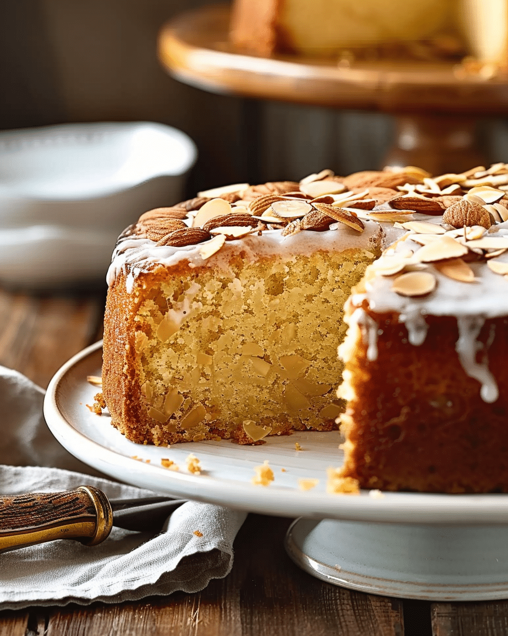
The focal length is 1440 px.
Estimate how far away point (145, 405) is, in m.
0.557
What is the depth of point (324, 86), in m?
0.767
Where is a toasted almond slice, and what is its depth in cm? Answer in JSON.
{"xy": [441, 250], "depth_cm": 52.3}
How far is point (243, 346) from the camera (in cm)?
56.9
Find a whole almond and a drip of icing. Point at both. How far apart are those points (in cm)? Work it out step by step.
Whole almond: pixel (269, 188), depth ≈ 62.4 cm
Drip of icing: pixel (470, 356), depth ≈ 49.4 cm
Gap across the image ≈ 9.6 cm
Depth gap = 62.4 - 49.4 = 13.0 cm
Total distance = sqrt(gap across the image^2 + depth gap^2) = sqrt(9.6^2 + 13.0^2) = 16.2 cm
